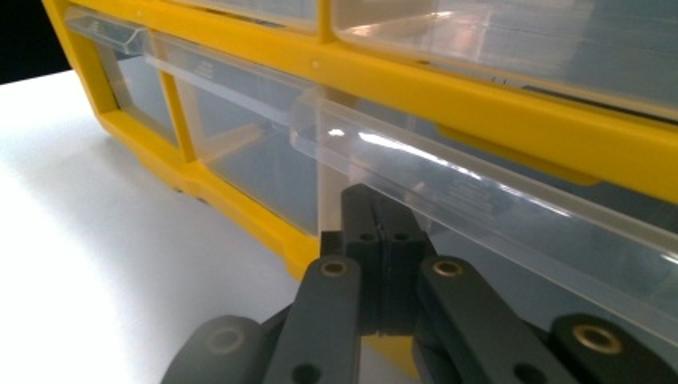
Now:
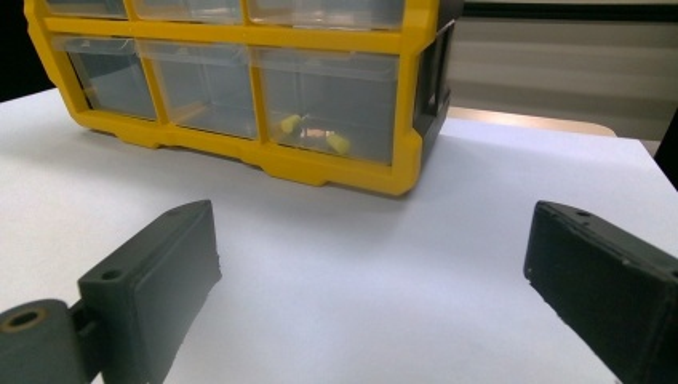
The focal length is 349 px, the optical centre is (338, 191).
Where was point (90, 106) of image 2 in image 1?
[117, 105]
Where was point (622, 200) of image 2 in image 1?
out of view
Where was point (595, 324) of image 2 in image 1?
on the gripper
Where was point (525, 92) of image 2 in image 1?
out of view
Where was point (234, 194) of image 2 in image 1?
hidden
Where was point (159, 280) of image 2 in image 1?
on the gripper
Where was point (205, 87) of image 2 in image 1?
[246, 129]
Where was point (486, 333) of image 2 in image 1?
out of view
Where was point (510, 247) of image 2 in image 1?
out of view
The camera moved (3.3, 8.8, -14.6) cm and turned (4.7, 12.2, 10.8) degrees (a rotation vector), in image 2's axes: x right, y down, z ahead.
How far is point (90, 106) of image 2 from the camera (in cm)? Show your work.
Same point in image 1: (117, 105)
Lens distortion: small
With the camera's turn undone = (117, 105) rotated by (-4.7, -12.2, -10.8) degrees = (-14, 179)
Disparity in x = -14 - 90 = -104 px
Pixels from centre = -14 - 338 = -352 px
Depth = (focal length × move right - pixels from centre × move ahead) / disparity = (349 × 3.3 - (-352) × (-14.6)) / (-104) = (1151.7 - 5139.2) / (-104) = -3987.5 / (-104) = 38.3 cm
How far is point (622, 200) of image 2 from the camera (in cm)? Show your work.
Same point in image 1: out of view, so can't triangulate
Depth ≈ 26.0 cm
